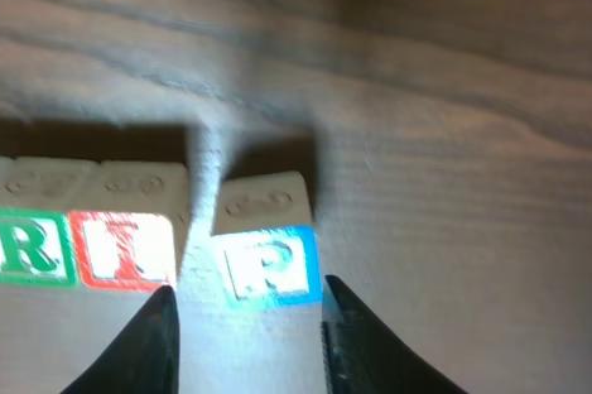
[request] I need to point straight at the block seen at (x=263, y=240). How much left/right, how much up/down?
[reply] Right by 0.7 cm, up by 0.3 cm
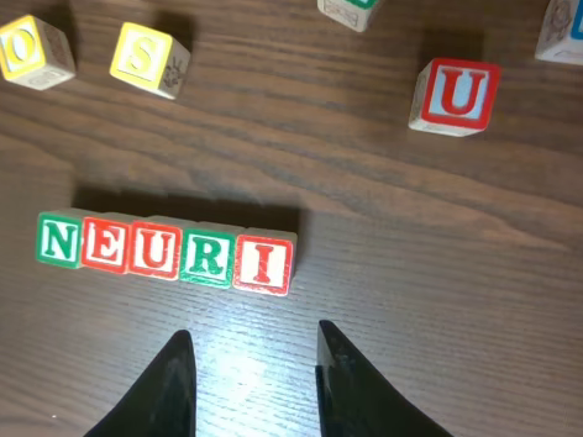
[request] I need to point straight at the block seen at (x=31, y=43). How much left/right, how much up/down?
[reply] Left by 12.3 cm, up by 6.5 cm
